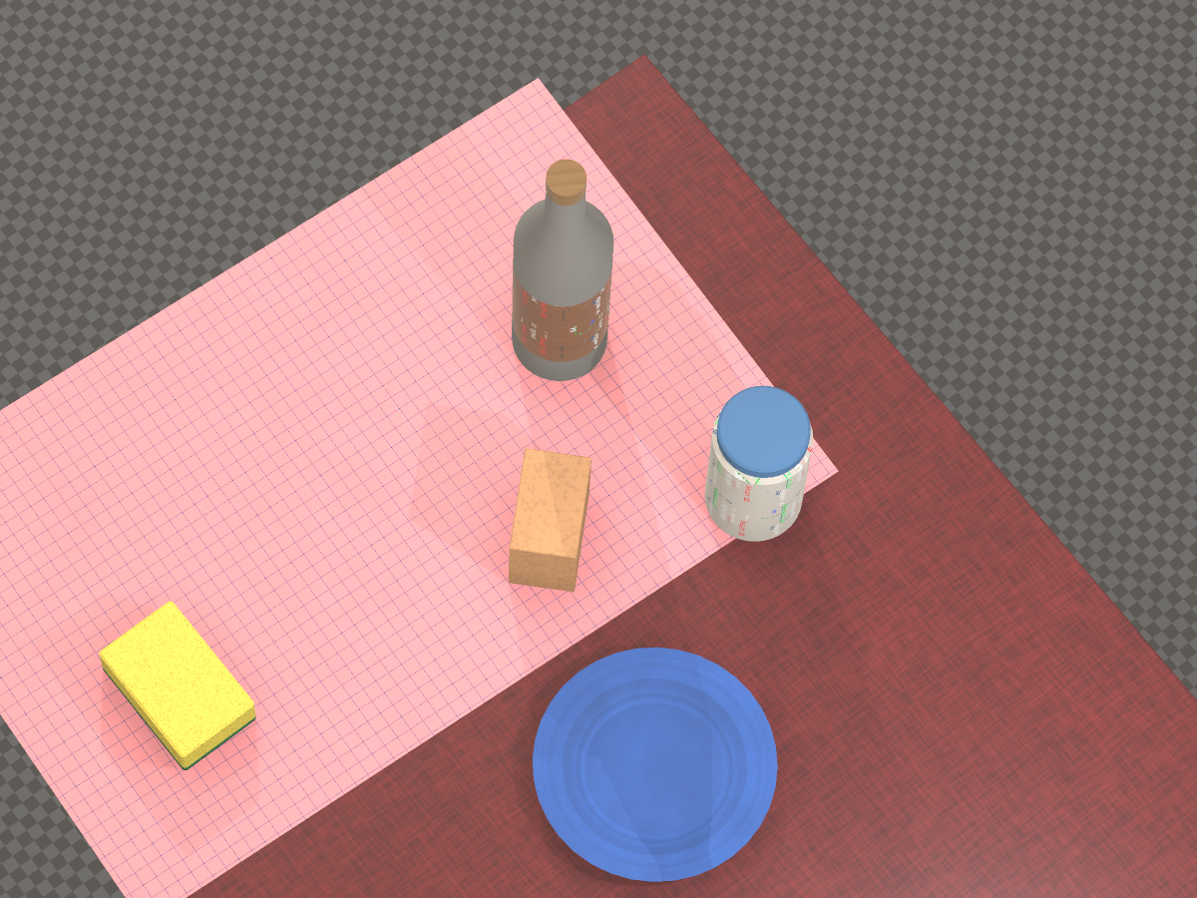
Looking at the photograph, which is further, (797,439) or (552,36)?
(552,36)

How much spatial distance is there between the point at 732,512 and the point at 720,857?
0.267m

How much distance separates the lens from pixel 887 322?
4.354m

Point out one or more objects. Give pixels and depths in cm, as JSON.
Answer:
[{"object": "box", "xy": [549, 520], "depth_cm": 351.7}, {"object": "jar", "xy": [758, 463], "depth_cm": 346.2}]

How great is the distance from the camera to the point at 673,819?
3.511 m

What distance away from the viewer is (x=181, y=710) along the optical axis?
11.478 feet

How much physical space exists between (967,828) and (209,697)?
585mm

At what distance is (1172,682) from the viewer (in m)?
3.565

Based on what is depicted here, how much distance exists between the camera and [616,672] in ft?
11.621

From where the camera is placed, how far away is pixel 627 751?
3530 millimetres

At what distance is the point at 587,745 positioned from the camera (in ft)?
11.581

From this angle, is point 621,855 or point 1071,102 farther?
point 1071,102

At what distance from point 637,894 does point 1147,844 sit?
0.391 metres

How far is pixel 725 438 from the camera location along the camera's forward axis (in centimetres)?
346.9

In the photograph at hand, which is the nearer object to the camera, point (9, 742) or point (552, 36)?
point (9, 742)

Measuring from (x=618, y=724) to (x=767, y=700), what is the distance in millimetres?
117

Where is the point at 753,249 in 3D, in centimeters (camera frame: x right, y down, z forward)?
(12.4, -15.9, 369.0)

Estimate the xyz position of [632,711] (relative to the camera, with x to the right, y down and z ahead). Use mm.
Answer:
(26, 202, 3542)
